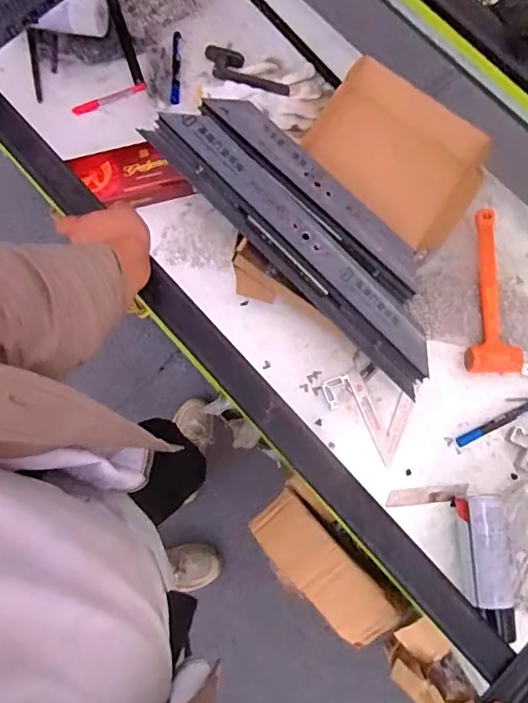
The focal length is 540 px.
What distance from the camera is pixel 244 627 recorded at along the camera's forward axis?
1374mm

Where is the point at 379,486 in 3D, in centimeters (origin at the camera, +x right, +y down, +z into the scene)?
(18.2, 21.2, 83.9)

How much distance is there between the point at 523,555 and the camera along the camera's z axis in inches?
32.18

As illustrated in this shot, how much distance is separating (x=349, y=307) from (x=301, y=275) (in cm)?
8.7

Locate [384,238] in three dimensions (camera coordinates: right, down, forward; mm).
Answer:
(177, -167, 788)

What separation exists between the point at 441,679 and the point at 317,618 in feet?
1.159

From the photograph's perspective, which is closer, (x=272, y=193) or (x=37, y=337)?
(x=37, y=337)

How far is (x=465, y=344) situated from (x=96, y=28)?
84.5cm

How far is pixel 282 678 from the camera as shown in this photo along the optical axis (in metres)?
1.272

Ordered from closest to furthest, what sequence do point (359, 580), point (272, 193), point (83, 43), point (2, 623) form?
point (2, 623)
point (272, 193)
point (83, 43)
point (359, 580)

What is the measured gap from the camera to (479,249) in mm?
887

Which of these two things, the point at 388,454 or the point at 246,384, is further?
the point at 388,454

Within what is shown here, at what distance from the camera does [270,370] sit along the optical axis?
875 millimetres

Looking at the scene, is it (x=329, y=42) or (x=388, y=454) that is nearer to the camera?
(x=388, y=454)

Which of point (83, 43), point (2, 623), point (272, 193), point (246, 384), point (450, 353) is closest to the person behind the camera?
point (2, 623)

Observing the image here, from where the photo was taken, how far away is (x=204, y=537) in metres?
1.441

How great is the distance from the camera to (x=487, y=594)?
2.482ft

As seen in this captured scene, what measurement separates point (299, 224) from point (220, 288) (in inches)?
7.84

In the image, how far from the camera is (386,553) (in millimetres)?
602

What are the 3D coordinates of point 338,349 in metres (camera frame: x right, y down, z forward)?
(0.124, -0.003, 0.885)

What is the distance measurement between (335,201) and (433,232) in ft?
0.598

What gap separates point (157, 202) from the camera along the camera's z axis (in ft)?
3.011

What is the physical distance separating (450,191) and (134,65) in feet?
1.952
